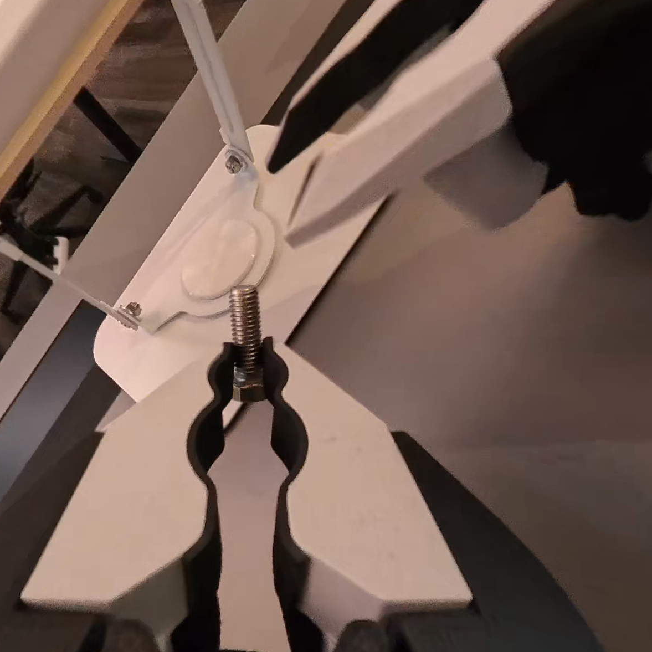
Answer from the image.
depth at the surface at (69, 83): 0.17 metres
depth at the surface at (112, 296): 0.36 metres
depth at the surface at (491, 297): 0.23 metres
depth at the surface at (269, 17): 0.45 metres
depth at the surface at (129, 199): 0.42 metres
